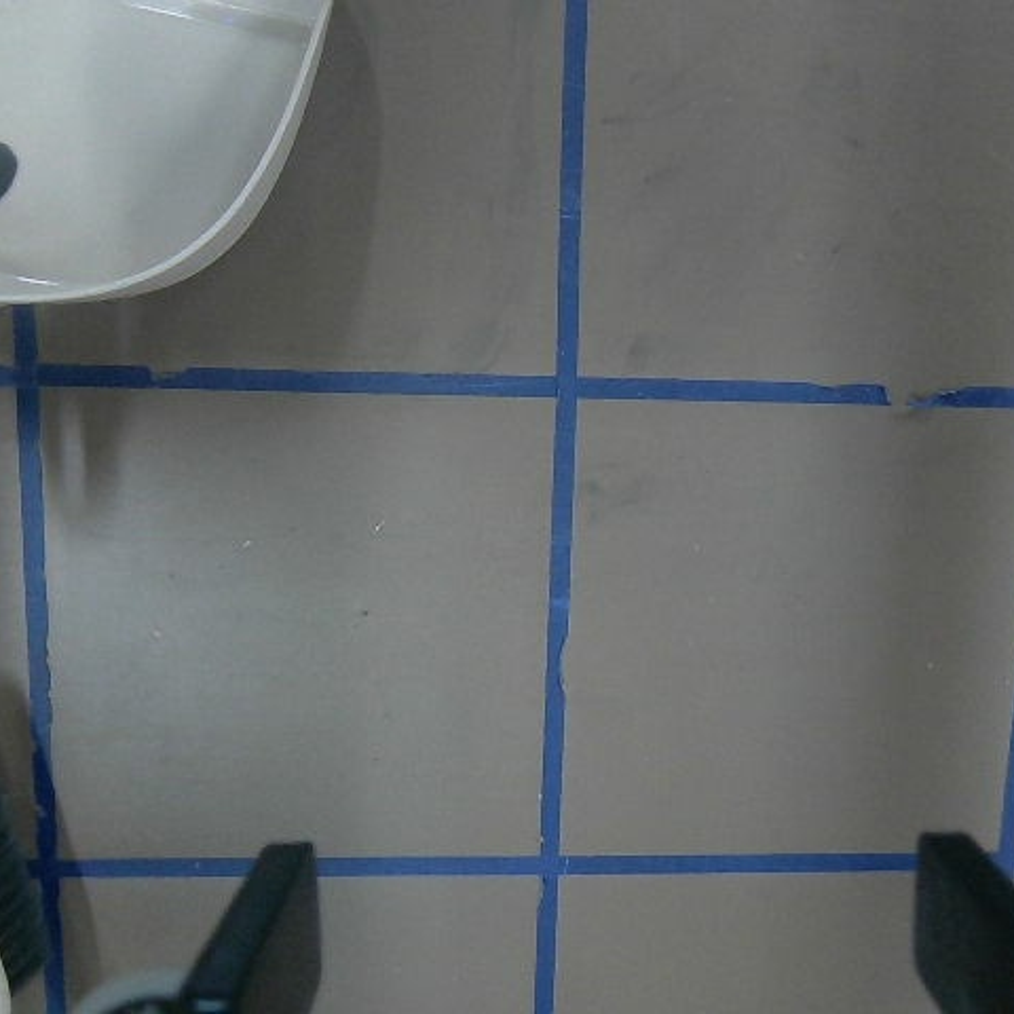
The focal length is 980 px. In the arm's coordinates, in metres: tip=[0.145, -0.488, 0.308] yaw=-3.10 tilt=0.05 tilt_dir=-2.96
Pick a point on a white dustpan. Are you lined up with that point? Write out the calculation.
White dustpan: at (148, 115)
Spot straight below the gripper: (533, 573)
Offset right in the picture: about -0.165 m
Offset up in the picture: about 0.209 m
Picture right, in the arm's axes = (cos(yaw), sin(yaw)) = (cos(-3.10), sin(-3.10)) = (-0.999, -0.042)
Picture up, in the arm's axes = (-sin(yaw), cos(yaw)) = (0.042, -0.999)
Move = offset right * picture right + offset up * picture up = -0.165 * (-0.999, -0.042) + 0.209 * (0.042, -0.999) = (0.174, -0.202) m
Goal = tip + move = (0.145, -0.488) + (0.174, -0.202) = (0.319, -0.690) m
Distance to move = sqrt(0.174^2 + (-0.202)^2) = 0.267 m
Lined up (within 0.02 m)? 0.267 >= 0.02, so no
